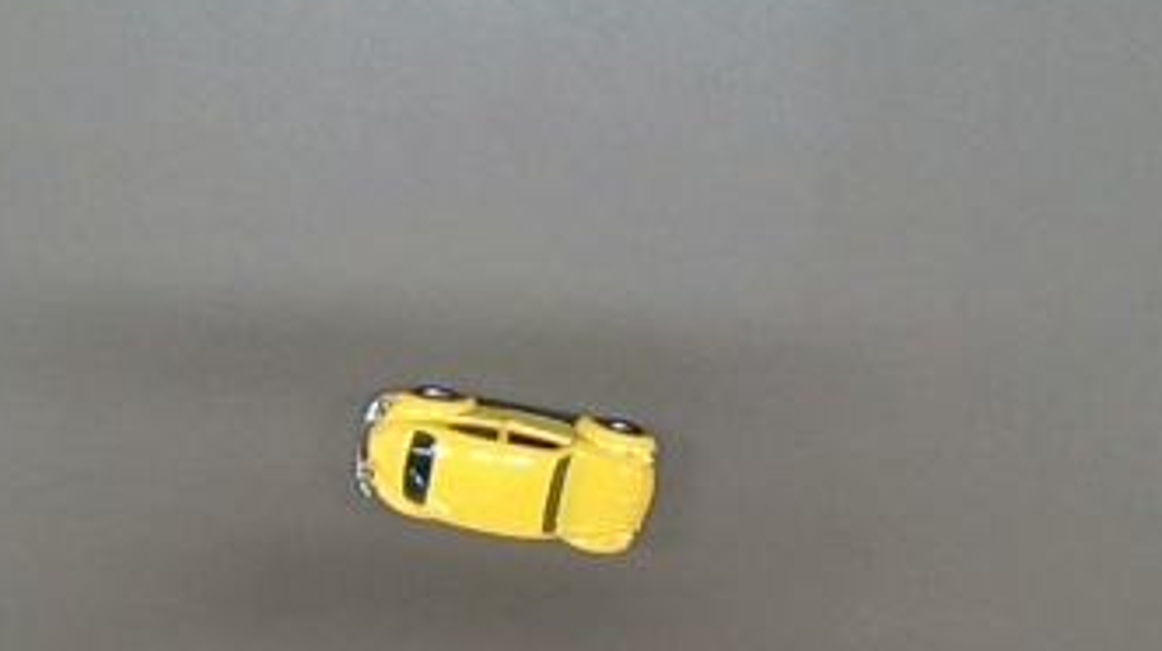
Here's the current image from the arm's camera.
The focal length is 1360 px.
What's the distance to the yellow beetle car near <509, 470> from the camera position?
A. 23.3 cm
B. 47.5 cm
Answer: B.
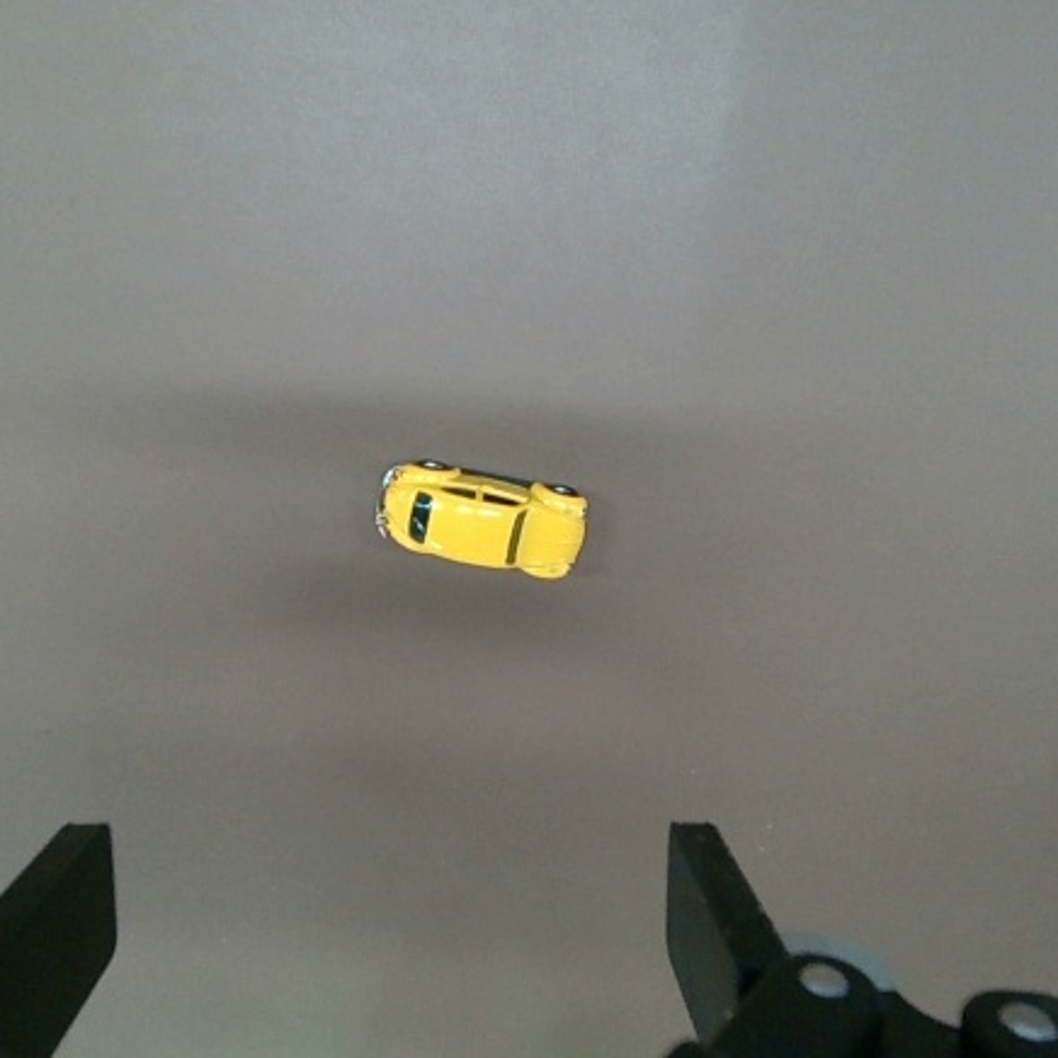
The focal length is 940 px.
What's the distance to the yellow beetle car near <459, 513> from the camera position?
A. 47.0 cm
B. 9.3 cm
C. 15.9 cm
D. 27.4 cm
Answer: A.
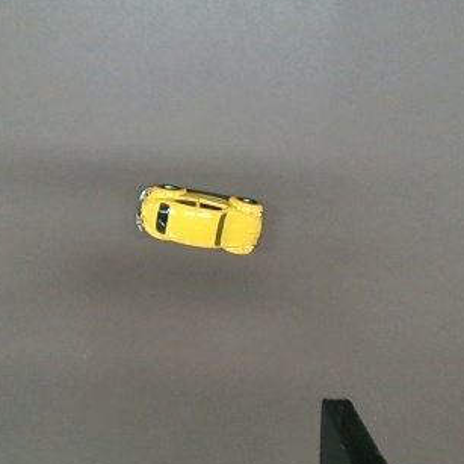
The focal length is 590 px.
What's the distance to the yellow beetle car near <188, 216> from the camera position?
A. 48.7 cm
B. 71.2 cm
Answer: A.
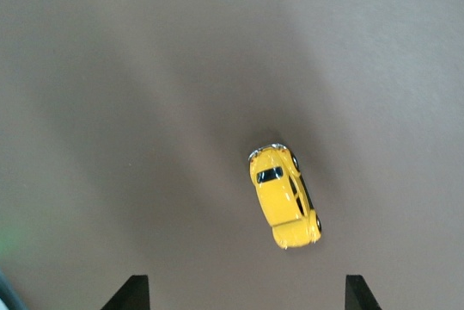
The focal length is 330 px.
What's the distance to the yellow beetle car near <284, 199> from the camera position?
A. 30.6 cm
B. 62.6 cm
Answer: A.
